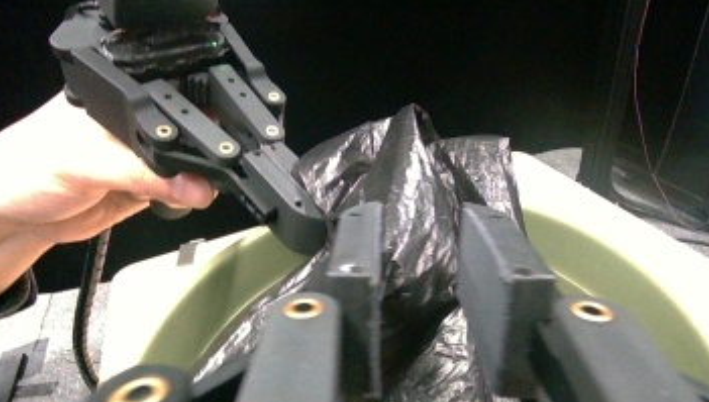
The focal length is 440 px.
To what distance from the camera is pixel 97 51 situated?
0.590 ft

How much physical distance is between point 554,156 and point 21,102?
1.605 metres

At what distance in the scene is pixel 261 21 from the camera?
3.441 feet

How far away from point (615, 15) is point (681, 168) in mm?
562

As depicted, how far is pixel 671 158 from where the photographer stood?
1.415 meters

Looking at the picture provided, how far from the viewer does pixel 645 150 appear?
1462mm

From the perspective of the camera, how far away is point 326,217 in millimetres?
162

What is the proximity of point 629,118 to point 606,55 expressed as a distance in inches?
9.65

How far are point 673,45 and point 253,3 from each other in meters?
1.210

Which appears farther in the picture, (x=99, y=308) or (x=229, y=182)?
(x=99, y=308)

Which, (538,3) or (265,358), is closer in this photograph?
(265,358)

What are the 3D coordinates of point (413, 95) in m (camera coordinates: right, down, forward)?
(0.173, -0.306, 1.278)

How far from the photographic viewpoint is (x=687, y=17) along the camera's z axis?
3.963 feet

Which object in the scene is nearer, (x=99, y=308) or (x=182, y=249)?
(x=182, y=249)

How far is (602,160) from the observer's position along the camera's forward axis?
4.928 ft

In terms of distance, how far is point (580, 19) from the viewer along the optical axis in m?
1.335

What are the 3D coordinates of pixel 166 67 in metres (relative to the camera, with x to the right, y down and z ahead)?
(-0.078, -0.056, 0.188)

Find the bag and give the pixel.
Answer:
(415, 194)
